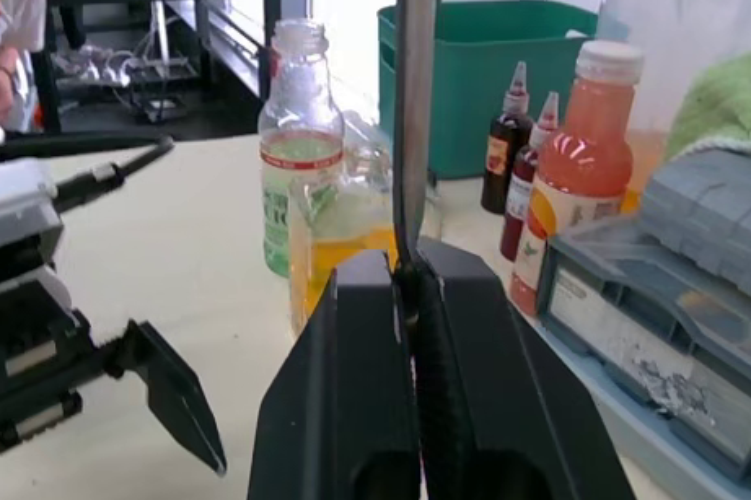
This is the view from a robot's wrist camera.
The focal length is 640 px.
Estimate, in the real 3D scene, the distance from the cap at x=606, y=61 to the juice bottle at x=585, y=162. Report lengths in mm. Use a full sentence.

Between the cap at x=606, y=61 and the juice bottle at x=585, y=162, the distance is 65 mm.

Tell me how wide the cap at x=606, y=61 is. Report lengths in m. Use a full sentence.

The physical width of the cap at x=606, y=61 comes out to 0.038 m.

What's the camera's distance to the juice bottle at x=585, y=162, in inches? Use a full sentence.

The z-distance from the camera to the juice bottle at x=585, y=162 is 16.5 in.

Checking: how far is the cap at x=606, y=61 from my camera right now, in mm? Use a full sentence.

The cap at x=606, y=61 has a depth from the camera of 398 mm.

